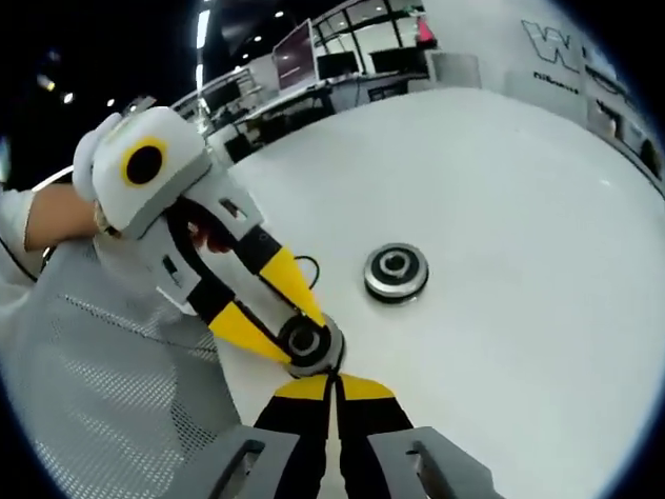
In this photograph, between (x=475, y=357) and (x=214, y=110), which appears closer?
(x=475, y=357)

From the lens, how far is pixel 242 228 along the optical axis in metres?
0.121

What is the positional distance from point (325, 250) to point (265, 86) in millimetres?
4852

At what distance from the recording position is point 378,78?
1580 mm

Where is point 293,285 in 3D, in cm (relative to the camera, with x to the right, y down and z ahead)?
(-2.1, 1.9, 11.7)

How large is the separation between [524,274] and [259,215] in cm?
18.9

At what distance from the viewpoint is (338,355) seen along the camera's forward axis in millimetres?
114

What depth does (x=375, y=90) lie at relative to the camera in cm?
167.3

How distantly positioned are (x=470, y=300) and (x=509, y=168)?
0.213 metres

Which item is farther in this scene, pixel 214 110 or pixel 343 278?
pixel 214 110

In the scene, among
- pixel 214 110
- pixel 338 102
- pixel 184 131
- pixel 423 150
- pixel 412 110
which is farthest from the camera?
pixel 214 110

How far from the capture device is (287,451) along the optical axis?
3.9 cm

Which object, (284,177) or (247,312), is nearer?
(247,312)

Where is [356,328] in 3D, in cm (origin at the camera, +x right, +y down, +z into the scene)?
(1.5, 5.1, 13.6)

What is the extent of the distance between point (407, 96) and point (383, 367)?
83.0 centimetres

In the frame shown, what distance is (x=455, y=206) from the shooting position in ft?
0.609

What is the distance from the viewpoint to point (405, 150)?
292 millimetres

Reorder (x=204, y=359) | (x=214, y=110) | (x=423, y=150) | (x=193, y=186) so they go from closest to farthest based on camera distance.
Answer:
(x=193, y=186) → (x=204, y=359) → (x=423, y=150) → (x=214, y=110)

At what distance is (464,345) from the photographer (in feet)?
0.346

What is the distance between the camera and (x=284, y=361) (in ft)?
0.362

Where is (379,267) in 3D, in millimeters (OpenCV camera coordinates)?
(30, 12, 139)

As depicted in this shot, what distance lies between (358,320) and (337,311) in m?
0.017

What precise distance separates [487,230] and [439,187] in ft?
0.248
